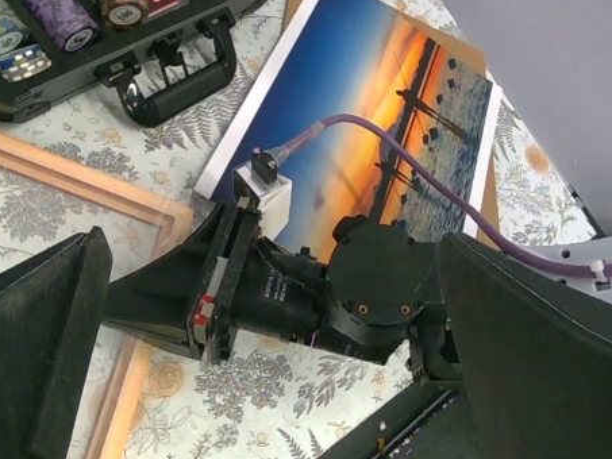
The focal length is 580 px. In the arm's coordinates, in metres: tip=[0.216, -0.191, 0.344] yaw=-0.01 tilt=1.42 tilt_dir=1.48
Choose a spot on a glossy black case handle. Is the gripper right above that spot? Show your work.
Glossy black case handle: at (153, 108)
Going straight down, the gripper lands at: (70, 405)
Error right in the image ≈ 0.026 m
Error up in the image ≈ 0.246 m
Image right, in the arm's axes = (cos(yaw), sin(yaw)) = (cos(-0.01), sin(-0.01)) = (1.000, -0.010)
Image up, in the arm's axes = (-sin(yaw), cos(yaw)) = (0.010, 1.000)
Move = error right · image right + error up · image up = 0.026 · (1.000, -0.010) + 0.246 · (0.010, 1.000) = (0.028, 0.246) m
Target = tip + move = (0.216, -0.191) + (0.028, 0.246) = (0.244, 0.055) m
Length of the move = √(0.028² + 0.246²) = 0.248 m
Lined up (within 0.02 m)? 0.248 ≥ 0.02, so no
